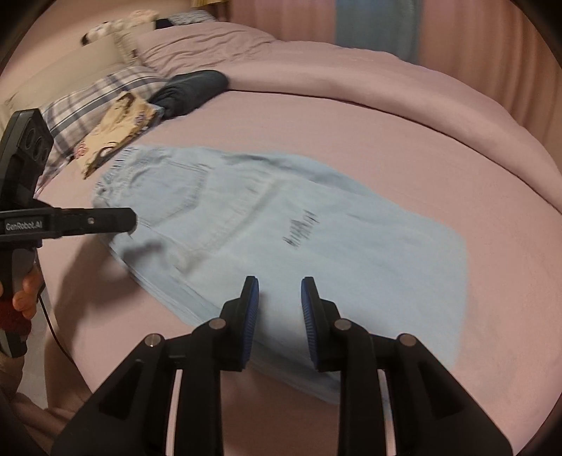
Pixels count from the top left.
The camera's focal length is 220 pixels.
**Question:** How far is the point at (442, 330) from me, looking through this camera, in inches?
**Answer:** 4.9 inches.

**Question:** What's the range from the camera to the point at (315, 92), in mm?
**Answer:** 430 millimetres.

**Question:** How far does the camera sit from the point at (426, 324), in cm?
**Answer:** 12.9 centimetres.

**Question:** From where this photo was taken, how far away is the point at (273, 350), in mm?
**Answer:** 113 millimetres.

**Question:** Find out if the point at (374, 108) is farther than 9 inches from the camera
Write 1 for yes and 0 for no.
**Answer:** 1

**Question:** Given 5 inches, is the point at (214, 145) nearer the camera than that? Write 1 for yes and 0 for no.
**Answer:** 0

